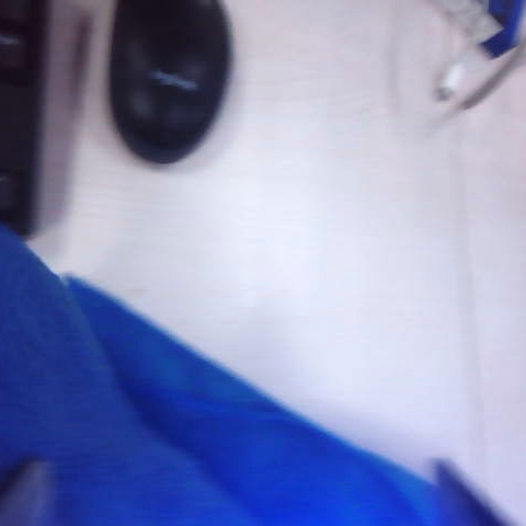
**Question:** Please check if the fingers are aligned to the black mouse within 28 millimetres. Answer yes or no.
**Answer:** no

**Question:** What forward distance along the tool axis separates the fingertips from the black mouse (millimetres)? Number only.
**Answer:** 191

